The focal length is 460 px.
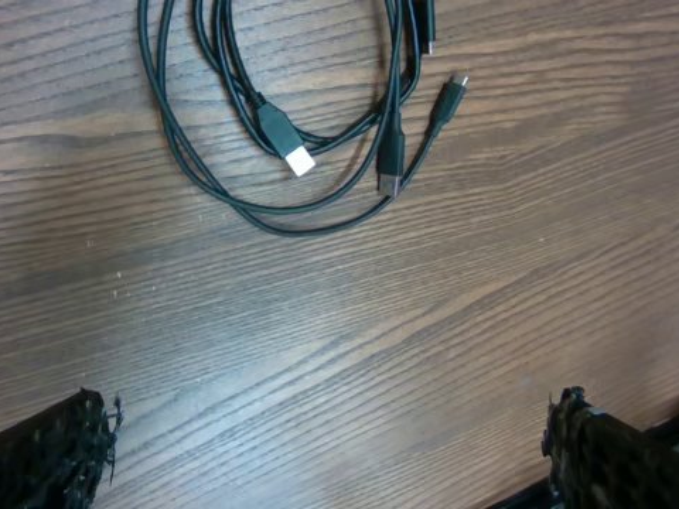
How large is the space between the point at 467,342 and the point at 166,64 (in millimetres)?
269

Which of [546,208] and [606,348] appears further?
[606,348]

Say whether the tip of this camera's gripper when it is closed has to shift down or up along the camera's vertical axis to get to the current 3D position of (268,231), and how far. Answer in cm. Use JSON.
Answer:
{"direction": "up", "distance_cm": 4.8}

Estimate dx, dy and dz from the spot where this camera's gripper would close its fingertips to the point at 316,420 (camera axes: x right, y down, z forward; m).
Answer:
(-0.015, 0.081, 0.221)

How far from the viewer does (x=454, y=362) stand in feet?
1.13

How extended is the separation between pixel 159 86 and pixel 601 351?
395 millimetres

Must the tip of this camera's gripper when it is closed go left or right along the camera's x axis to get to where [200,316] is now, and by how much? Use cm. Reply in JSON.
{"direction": "left", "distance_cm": 8.1}

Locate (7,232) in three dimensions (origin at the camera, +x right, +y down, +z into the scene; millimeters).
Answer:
(-167, -11, 227)

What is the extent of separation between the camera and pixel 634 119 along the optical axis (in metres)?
0.34

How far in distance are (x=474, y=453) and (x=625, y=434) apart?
1.093 ft

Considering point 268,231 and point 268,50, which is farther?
point 268,231

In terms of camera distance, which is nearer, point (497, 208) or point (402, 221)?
point (402, 221)

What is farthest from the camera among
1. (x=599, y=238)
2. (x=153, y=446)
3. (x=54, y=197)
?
(x=599, y=238)

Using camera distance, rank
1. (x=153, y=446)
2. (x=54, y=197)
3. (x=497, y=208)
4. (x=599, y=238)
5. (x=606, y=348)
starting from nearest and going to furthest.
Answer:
(x=54, y=197) → (x=153, y=446) → (x=497, y=208) → (x=599, y=238) → (x=606, y=348)

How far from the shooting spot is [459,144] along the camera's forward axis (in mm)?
299

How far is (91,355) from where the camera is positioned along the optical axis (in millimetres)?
256

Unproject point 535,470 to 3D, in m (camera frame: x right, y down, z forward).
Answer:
(0.174, 0.191, 0.405)

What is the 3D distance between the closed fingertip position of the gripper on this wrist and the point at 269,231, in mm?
185

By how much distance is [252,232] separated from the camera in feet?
0.88

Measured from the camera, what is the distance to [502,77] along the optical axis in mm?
297

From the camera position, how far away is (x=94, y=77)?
224 millimetres

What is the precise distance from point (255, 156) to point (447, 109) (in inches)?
4.76

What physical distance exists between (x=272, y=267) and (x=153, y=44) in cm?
13.5

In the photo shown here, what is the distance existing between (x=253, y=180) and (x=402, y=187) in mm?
92

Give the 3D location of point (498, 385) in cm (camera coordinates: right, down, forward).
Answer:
(12.6, 10.4, 36.5)

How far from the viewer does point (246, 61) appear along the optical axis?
9.64 inches

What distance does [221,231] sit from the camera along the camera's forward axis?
10.35 inches
